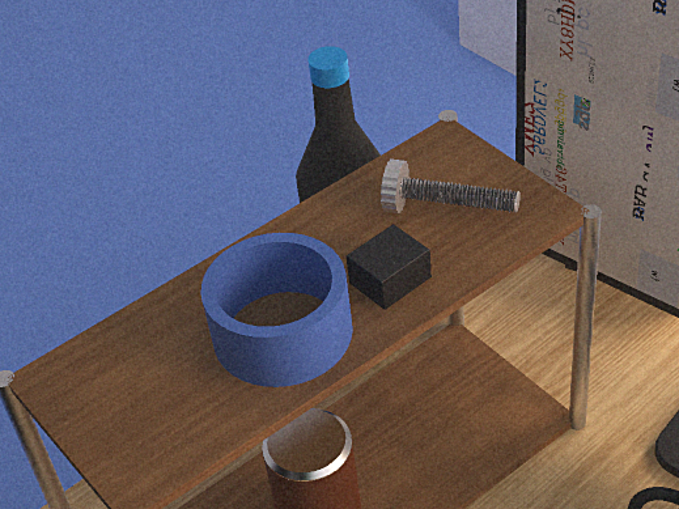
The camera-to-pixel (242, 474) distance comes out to 42.0 in.
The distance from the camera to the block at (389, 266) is 33.5 in.
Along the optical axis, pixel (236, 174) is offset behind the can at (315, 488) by 57.7 in.
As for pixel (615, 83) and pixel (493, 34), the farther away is pixel (493, 34).
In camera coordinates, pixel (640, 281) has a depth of 41.1 in.
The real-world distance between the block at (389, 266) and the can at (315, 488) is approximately 7.1 in.
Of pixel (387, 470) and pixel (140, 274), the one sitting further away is pixel (140, 274).
